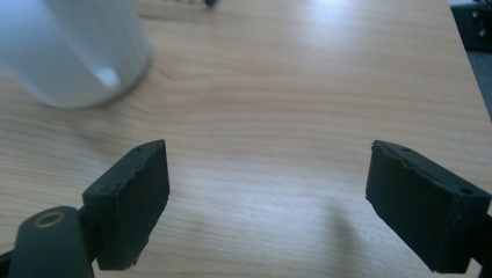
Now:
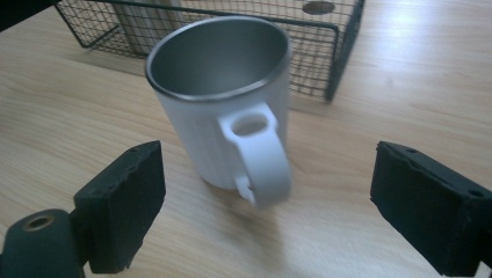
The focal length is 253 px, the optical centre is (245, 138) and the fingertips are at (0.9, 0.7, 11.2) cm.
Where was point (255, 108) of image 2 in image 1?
out of view
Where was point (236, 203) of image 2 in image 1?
[83, 123]
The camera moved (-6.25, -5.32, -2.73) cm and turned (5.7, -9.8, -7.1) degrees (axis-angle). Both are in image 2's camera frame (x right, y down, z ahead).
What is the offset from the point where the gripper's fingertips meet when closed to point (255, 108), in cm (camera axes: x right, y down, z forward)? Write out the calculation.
In image 1: out of view, so can't triangulate
Depth ≈ 12.7 cm
Right of the camera = (x - centre x) * depth / focal length = (255 - 245) * 12.7 / 253 = 0.5 cm
Down from the camera = (y - centre y) * depth / focal length = (108 - 138) * 12.7 / 253 = -1.5 cm
Offset = (right, down, depth) - fingertips = (0.5, -1.5, 12.7) - (0.9, 0.7, 11.2) = (-0.4, -2.2, 1.5) cm
Between the fingers? no
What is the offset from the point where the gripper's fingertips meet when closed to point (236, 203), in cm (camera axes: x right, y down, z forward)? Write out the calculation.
In image 1: (83, 123)
Lens distortion: small
Corrected for the turn = (83, 123) rotated by (-5.7, 9.8, 7.1) degrees = (140, 133)
Parallax in x = 140 - 236 = -96 px
Pixels from centre = 140 - 245 = -105 px
Depth = (focal length * move right - pixels from centre * move ahead) / parallax = (253 * (-6.25) - (-105) * (-2.73)) / (-96) = (-1581.25 - 286.65) / (-96) = -1867.9 / (-96) = 19.5 cm
Right of the camera = (x - centre x) * depth / focal length = (236 - 245) * 19.5 / 253 = -0.7 cm
Down from the camera = (y - centre y) * depth / focal length = (203 - 138) * 19.5 / 253 = 5.0 cm
Offset = (right, down, depth) - fingertips = (-0.7, 5.0, 19.5) - (0.9, 0.7, 11.2) = (-1.6, 4.3, 8.3) cm
Between the fingers? no
